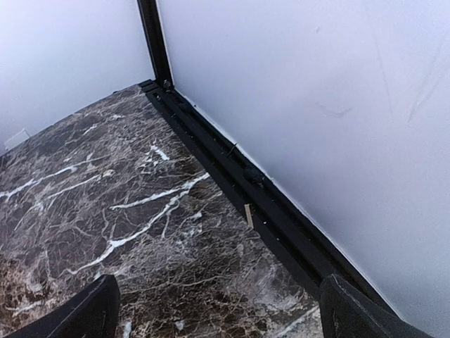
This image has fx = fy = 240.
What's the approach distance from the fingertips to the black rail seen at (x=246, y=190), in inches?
6.5

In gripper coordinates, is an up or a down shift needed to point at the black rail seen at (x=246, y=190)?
down

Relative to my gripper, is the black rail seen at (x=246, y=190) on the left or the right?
right

